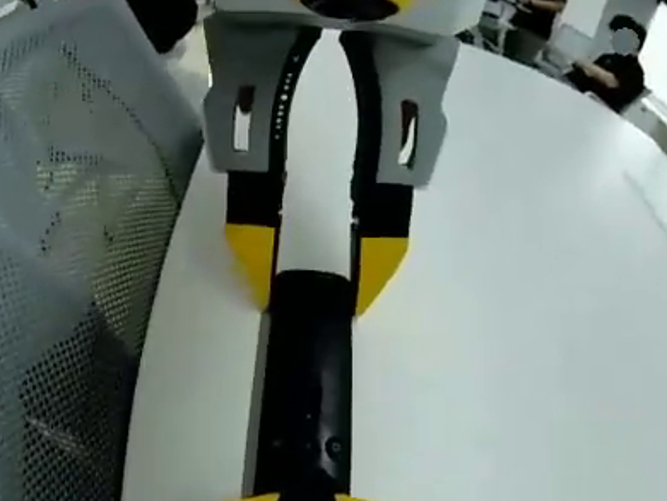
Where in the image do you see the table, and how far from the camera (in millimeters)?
(554, 207), 285 millimeters

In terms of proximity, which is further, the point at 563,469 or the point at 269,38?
the point at 563,469

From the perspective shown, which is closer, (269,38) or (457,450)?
(269,38)

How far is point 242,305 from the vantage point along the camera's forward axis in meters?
0.17

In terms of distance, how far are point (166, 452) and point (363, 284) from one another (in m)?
0.11

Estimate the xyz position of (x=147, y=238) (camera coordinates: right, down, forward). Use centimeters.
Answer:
(-11.5, -1.1, 20.5)

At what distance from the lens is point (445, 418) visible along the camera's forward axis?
0.483 feet

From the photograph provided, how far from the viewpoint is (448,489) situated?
0.12 meters

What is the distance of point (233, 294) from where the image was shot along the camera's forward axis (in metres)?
0.17

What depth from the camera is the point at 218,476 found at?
11.6cm

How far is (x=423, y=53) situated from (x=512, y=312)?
0.15 meters

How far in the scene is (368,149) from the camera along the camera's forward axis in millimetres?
133

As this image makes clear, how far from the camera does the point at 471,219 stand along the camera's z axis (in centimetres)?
24.4

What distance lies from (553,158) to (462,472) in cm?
37.3

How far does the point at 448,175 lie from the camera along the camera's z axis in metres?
0.28

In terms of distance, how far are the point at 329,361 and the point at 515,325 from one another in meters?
0.12

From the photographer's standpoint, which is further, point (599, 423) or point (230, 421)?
point (599, 423)

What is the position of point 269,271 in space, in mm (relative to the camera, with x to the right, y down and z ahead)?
(-27, 9, 153)

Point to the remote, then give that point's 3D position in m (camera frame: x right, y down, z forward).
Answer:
(306, 378), at (-0.010, 0.051, 0.137)
